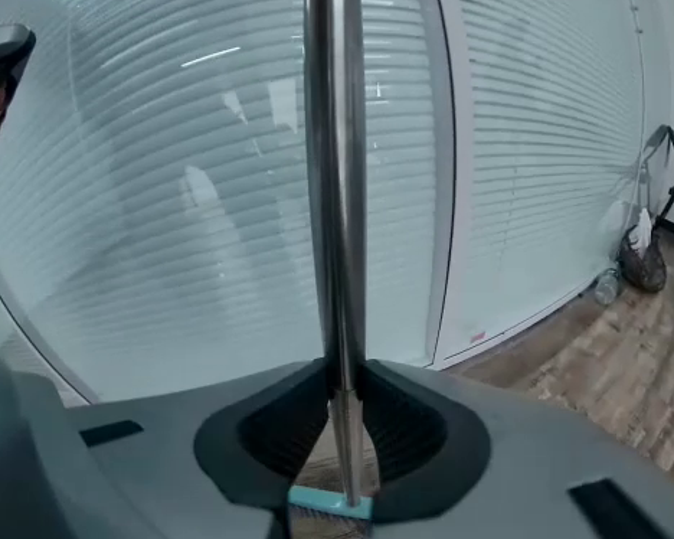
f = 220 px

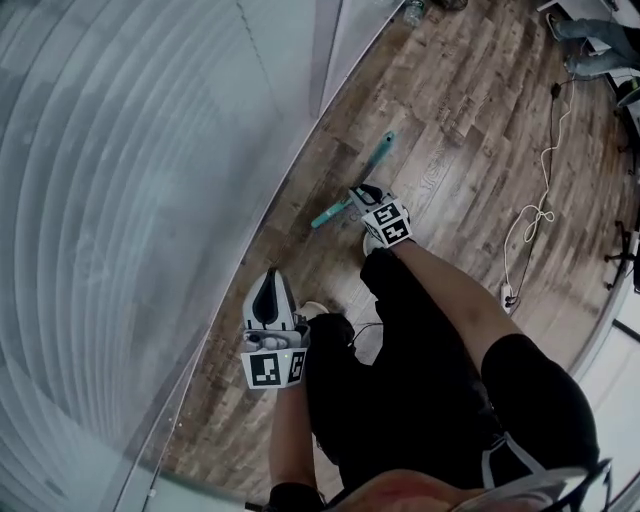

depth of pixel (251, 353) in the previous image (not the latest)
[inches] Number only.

15.9

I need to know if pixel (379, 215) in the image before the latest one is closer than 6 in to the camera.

No

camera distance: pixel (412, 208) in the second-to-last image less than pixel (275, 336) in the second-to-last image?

Yes

